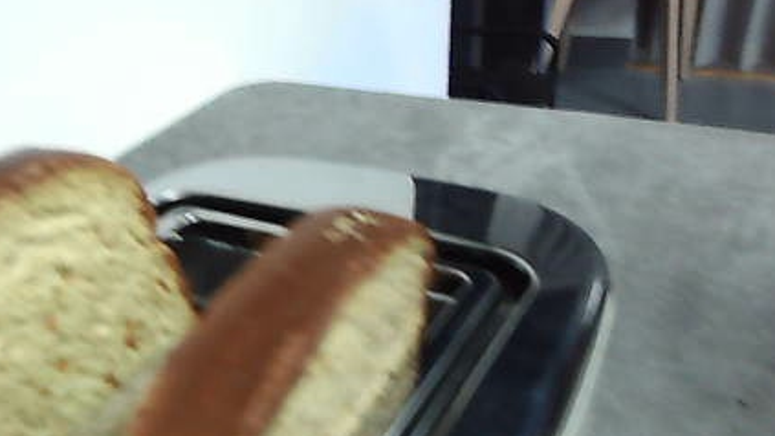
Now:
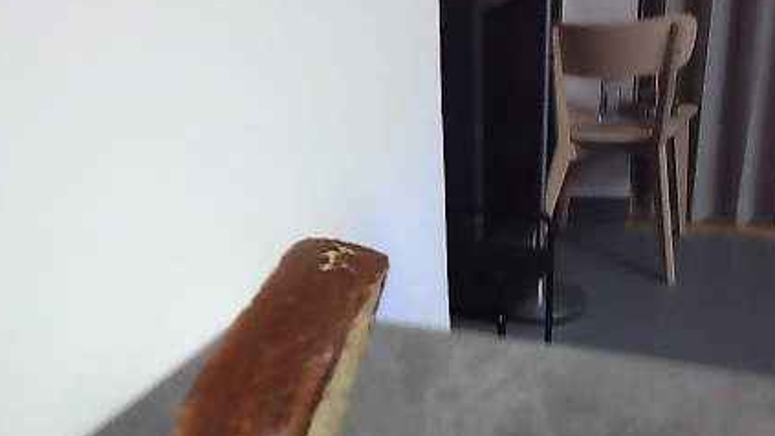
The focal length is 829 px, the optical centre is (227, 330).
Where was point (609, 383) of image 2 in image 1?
[650, 146]
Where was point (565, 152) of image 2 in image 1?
out of view
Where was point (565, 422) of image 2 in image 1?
[601, 182]
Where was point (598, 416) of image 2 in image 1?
[639, 176]
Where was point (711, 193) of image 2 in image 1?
[717, 34]
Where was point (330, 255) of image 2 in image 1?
moved
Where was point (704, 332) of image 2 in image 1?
hidden
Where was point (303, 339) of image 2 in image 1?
moved
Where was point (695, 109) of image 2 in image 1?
out of view
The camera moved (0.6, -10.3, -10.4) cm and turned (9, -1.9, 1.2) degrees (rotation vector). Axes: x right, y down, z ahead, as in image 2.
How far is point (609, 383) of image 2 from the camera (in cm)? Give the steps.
In image 1: (650, 146)
Lens distortion: small
With the camera's turn undone = (650, 146) rotated by (-9, 1.9, -1.2) degrees = (672, 268)
Parallax in y = 268 - 383 = -115 px
Pixels from centre = 268 - 330 = -62 px
Depth = (focal length * move down - pixels from centre * move ahead) / parallax = (829 * (-10.3) - (-62) * (-10.4)) / (-115) = (-8538.7 - 644.8) / (-115) = -9183.5 / (-115) = 79.9 cm
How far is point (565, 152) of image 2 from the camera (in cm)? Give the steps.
In image 1: out of view, so can't triangulate
Depth by eye ~ 289.1 cm
